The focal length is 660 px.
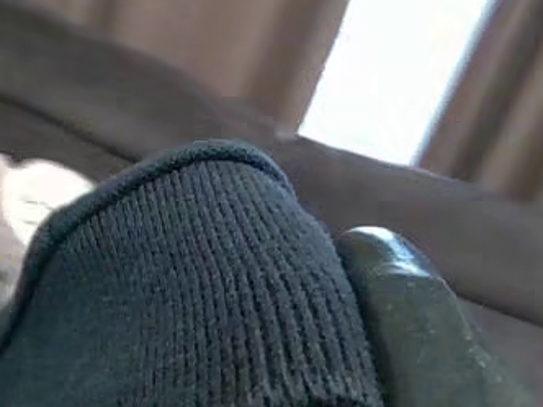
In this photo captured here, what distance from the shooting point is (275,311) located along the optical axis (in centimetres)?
6.8

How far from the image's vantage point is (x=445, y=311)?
2.72 inches

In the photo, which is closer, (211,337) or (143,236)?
(211,337)

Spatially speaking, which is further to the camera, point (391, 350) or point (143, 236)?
point (143, 236)

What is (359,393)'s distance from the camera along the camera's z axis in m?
0.06

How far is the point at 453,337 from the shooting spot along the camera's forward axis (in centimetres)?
6.6

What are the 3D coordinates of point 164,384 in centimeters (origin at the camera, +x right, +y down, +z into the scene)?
(-1.2, 2.0, 7.0)

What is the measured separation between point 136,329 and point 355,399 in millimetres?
32

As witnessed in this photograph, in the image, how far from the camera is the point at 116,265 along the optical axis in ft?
0.30

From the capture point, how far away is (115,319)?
85 millimetres

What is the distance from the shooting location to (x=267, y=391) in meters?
0.06

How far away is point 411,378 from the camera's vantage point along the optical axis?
0.201 ft

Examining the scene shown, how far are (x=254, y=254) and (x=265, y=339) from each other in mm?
14

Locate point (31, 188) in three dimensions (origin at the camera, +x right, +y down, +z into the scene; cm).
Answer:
(-37.0, -2.3, 100.4)
